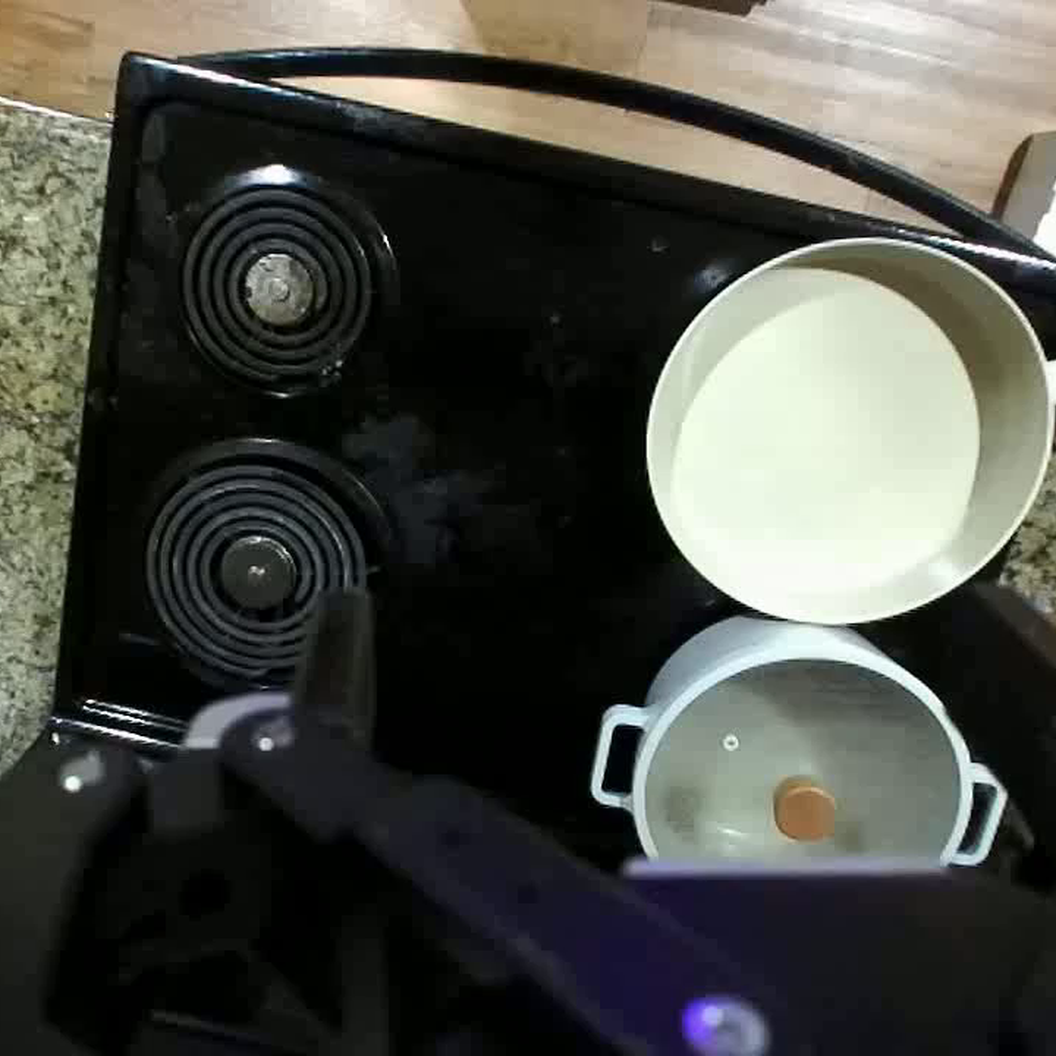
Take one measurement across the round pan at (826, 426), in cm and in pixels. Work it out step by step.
Actual size ≈ 20.4 cm
Opposite edges: (834, 241), (1031, 506)
Size in the image = √((1031 − 834)² + (506 − 241)²) = 330 px
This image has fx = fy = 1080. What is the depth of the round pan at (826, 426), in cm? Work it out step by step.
Distance = focal length × actual size / size in the image = 1080 × 20.4 / 330 = 66.8 cm
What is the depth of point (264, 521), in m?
0.737
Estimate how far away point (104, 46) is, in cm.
167.9
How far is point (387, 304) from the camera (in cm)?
69.6
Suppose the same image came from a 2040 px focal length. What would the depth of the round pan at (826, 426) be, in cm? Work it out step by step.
Distance = focal length × actual size / size in the image = 2040 × 20.4 / 330 = 126.1 cm
